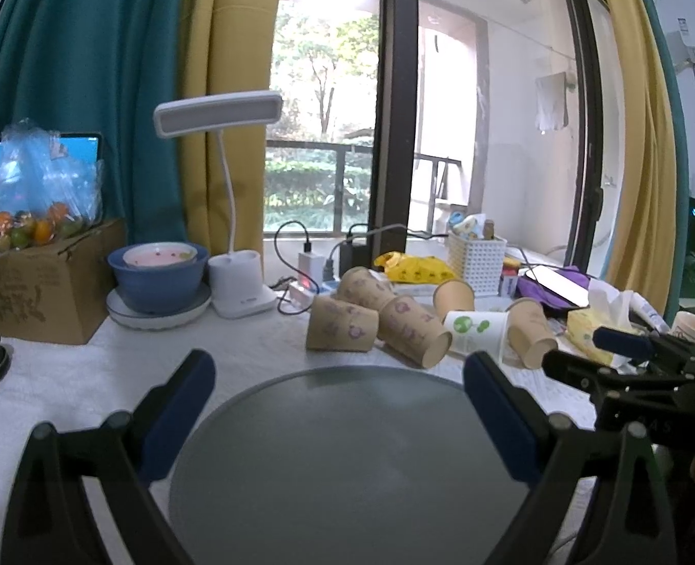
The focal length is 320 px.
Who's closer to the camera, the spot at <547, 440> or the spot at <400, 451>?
The spot at <547, 440>

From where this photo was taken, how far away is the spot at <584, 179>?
About 33.4 in

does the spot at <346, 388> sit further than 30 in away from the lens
No

